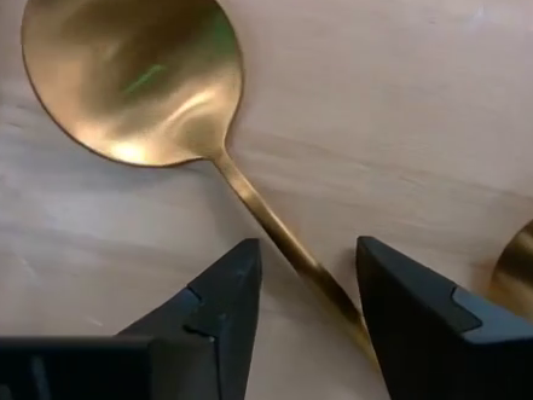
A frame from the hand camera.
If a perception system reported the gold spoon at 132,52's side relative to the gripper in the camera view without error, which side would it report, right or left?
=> left
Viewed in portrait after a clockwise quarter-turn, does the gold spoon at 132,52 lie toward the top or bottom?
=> top
